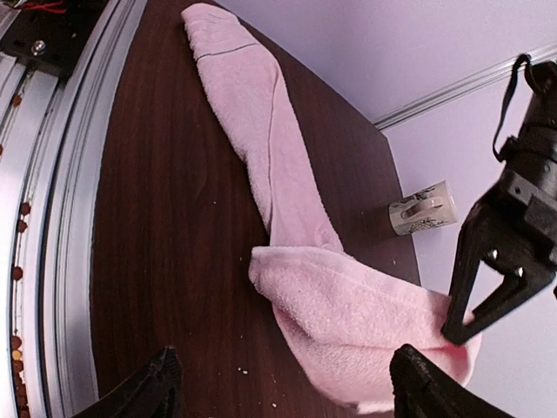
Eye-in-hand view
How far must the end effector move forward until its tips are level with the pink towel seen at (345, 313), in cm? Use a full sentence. To be level with the pink towel seen at (345, 313), the gripper must still advance 6.4cm.
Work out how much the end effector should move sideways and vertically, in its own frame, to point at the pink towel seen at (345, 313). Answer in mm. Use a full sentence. To center the pink towel seen at (345, 313) on the tool axis, the gripper moves 35mm right and 38mm down.
